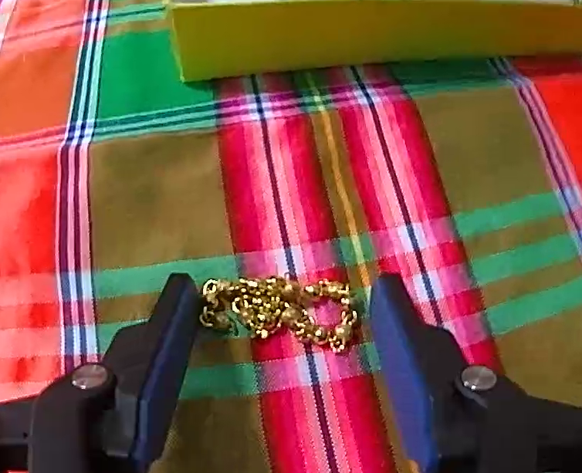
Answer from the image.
1. Need the closer of the spot at (494,378) and the spot at (354,432) to the camera.
The spot at (494,378).
2. More than 0.28 m between the camera and the spot at (580,225)?
No.
3. Depth difference? the spot at (153,80) vs. the spot at (435,339). Report lengths in m. A rough figure will do.
0.07 m.
4. How far is the spot at (580,225) to the spot at (153,80) (m)? A rough figure will do.
0.16 m.
5. What's farther from the viewpoint: the spot at (447,460) or the spot at (104,264)?
The spot at (104,264).
6. For the log: distance between the spot at (494,378) and the spot at (447,460) (m)? A rough figure will do.
0.02 m.
